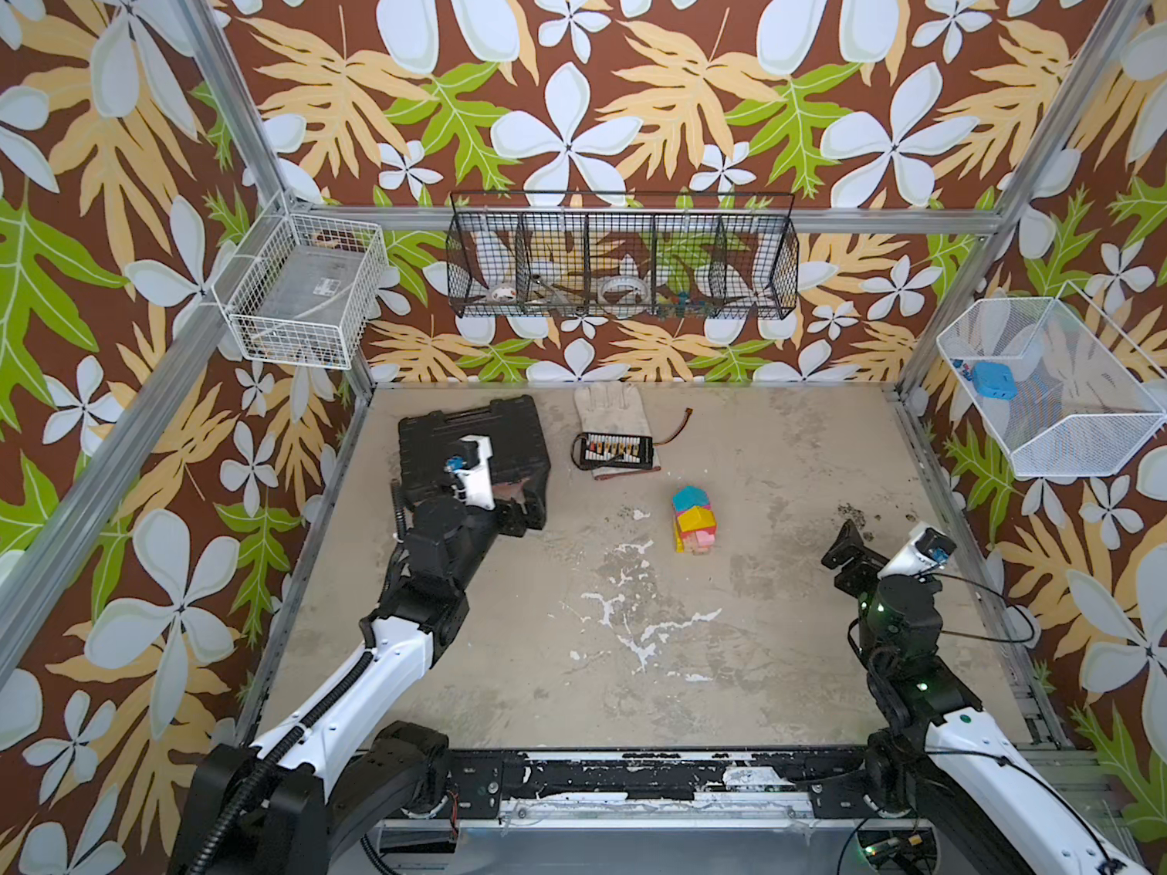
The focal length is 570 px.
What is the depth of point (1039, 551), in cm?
88.2
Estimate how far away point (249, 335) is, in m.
0.772
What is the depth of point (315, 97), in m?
0.817
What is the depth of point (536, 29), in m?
0.750
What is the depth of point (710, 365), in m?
1.235
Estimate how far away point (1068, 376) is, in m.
0.824
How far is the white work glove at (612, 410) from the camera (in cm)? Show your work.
Opposite edges: (579, 410), (644, 410)
Physical size ≈ 13.4 cm
Size in pixels = 644 - 579 = 65 px
Depth = focal length * physical size / size in pixels = 570 * 13.4 / 65 = 117.5 cm
